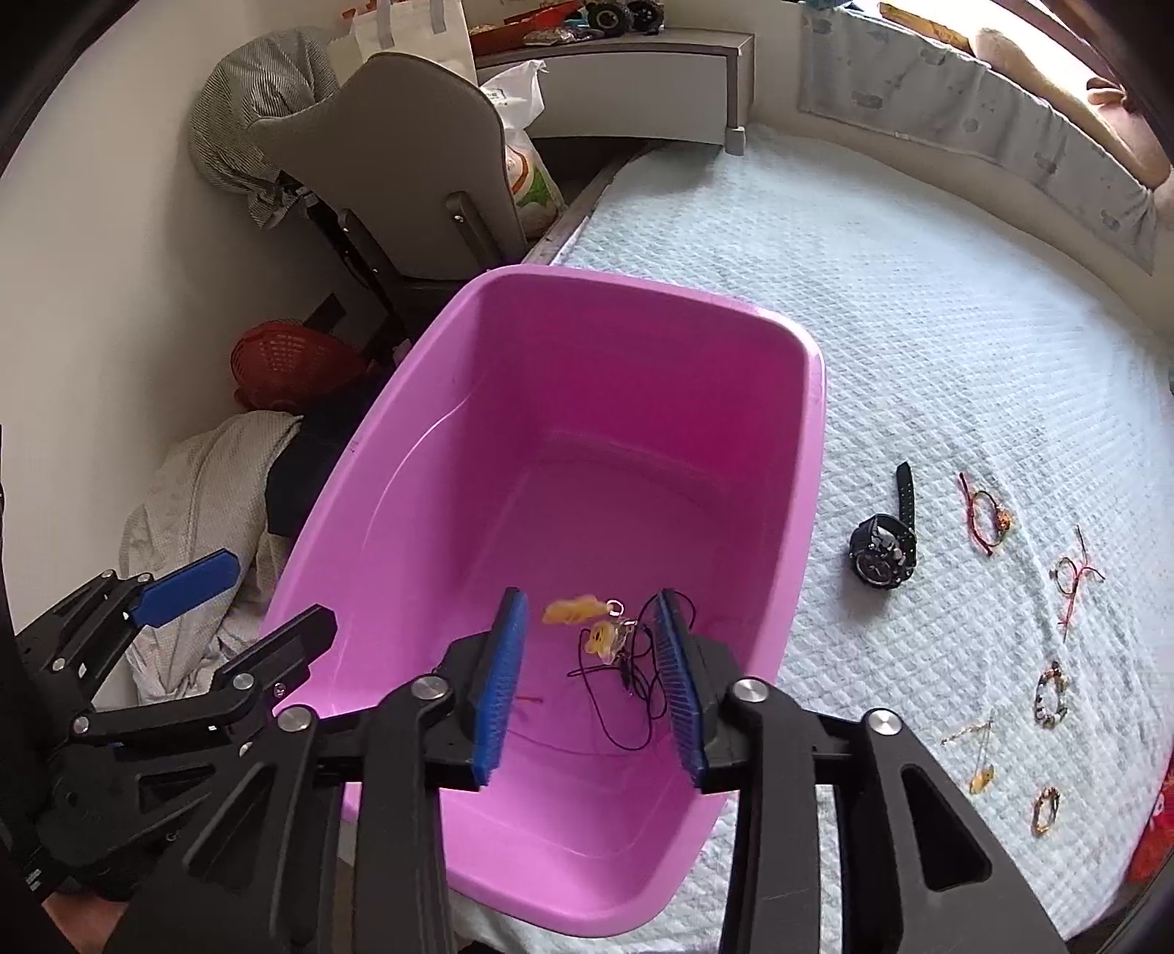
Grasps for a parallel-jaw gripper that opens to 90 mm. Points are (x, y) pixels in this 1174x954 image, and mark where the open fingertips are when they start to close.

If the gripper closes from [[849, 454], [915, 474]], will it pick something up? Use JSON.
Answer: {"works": false, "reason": "off_balance"}

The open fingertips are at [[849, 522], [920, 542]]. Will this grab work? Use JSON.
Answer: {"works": true}

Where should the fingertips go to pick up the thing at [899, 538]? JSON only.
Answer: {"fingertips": [[856, 515], [917, 575]]}

